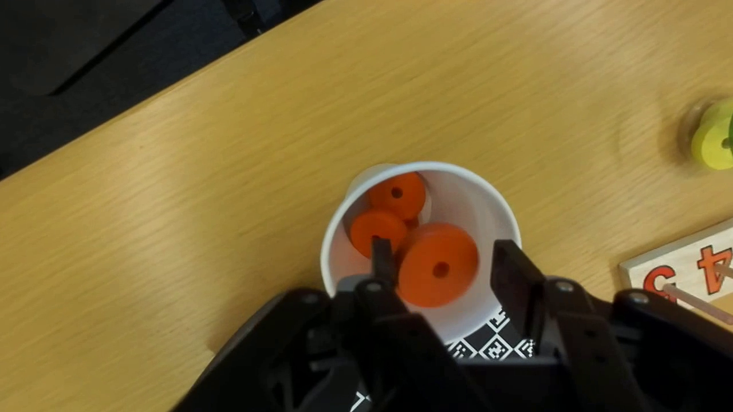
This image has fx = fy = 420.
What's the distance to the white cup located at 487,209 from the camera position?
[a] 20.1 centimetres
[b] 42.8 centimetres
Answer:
[a]
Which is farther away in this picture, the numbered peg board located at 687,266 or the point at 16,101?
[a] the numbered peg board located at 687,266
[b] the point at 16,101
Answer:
[b]
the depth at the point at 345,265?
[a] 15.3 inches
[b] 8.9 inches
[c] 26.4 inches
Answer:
[b]
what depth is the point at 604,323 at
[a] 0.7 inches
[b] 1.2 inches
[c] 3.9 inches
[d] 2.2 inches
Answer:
[c]
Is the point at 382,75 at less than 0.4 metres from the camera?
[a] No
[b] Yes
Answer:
[b]
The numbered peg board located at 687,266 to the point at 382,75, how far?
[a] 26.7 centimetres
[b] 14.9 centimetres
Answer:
[a]
